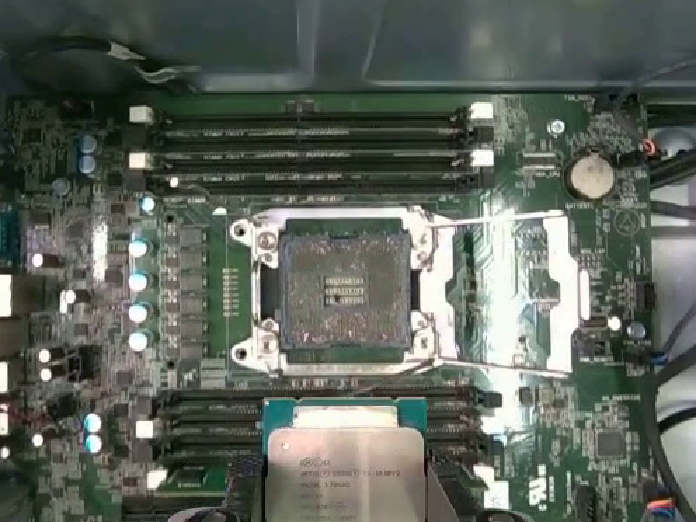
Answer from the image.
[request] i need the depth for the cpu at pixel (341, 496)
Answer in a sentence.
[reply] The cpu at pixel (341, 496) is at a depth of 150 millimetres.
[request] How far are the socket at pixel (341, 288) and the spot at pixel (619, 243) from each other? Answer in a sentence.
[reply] A string stretched from the socket at pixel (341, 288) to the spot at pixel (619, 243) would measure 131 millimetres.
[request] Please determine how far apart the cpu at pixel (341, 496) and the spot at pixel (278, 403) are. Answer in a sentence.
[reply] A string stretched from the cpu at pixel (341, 496) to the spot at pixel (278, 403) would measure 30 millimetres.
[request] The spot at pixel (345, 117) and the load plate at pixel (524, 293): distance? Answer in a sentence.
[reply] The straight-line distance between the spot at pixel (345, 117) and the load plate at pixel (524, 293) is 115 millimetres.
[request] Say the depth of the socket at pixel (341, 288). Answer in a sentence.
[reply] From where the picture was taken, the socket at pixel (341, 288) is about 252 millimetres away.
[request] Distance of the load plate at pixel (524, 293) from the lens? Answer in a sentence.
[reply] The load plate at pixel (524, 293) appears at a camera distance of 261 millimetres.
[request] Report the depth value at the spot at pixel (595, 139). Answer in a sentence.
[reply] The spot at pixel (595, 139) is at a depth of 265 millimetres.
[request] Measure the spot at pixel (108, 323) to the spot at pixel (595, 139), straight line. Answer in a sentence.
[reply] The spot at pixel (108, 323) and the spot at pixel (595, 139) are 240 millimetres apart.
